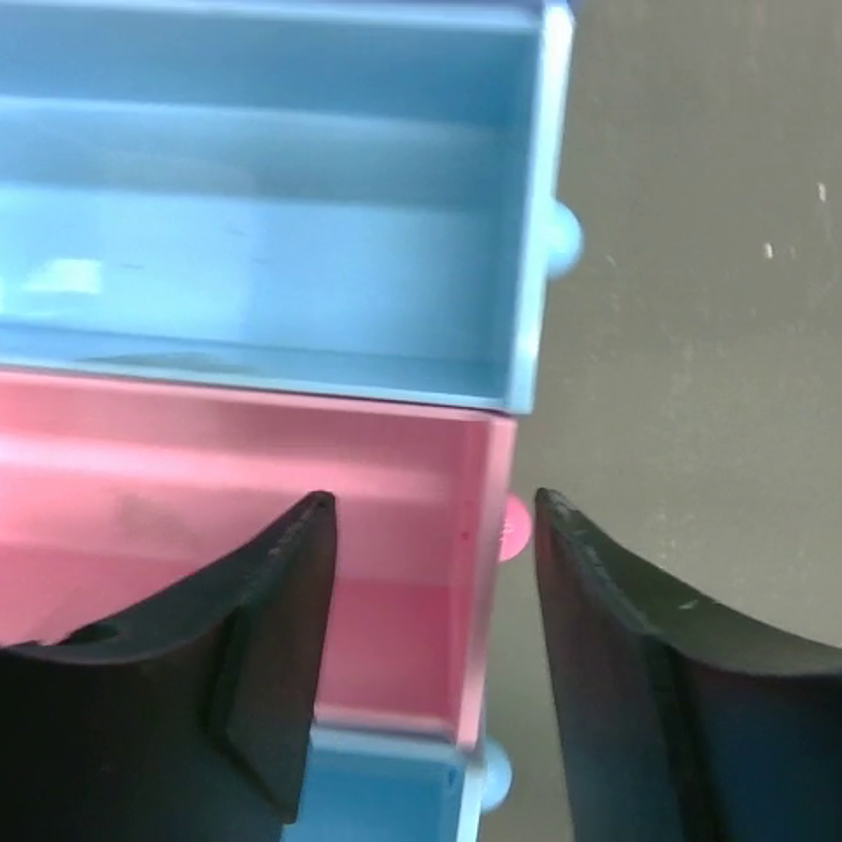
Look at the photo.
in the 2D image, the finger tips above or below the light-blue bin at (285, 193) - Below
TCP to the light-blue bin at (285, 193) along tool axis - 98 millimeters
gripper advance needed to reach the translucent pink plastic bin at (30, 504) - 40 millimeters
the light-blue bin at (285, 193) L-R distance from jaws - Left 44 millimeters
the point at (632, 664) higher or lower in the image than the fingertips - Lower
